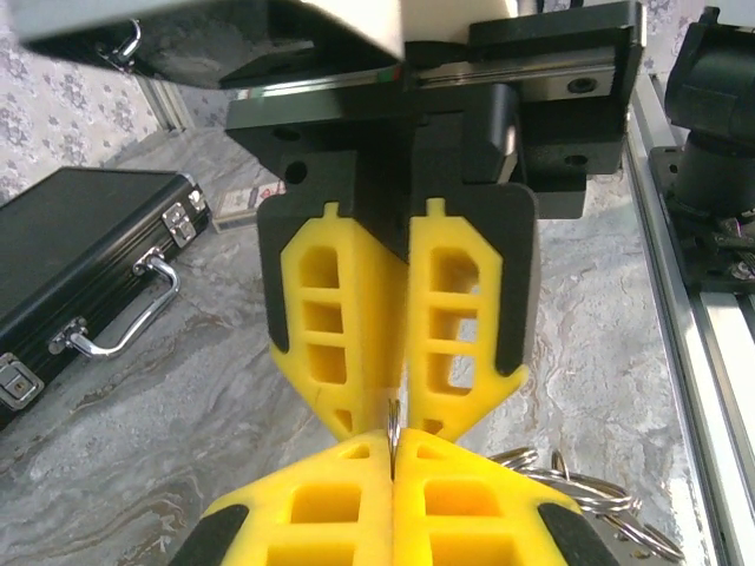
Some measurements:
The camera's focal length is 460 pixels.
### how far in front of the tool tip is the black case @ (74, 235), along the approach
0.320 meters

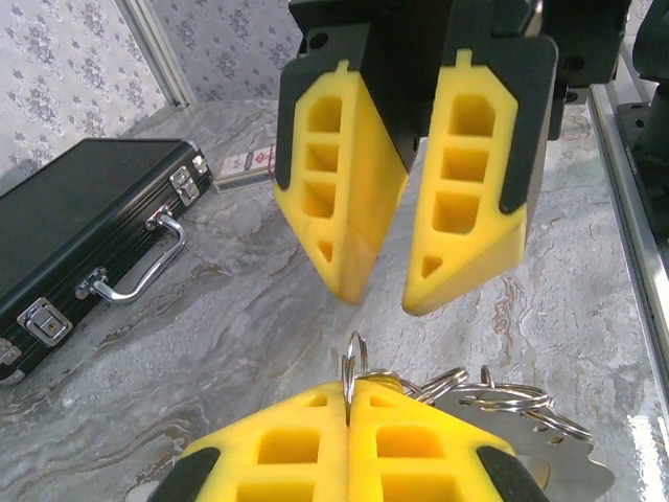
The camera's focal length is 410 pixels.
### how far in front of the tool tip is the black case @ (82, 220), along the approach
0.293 meters

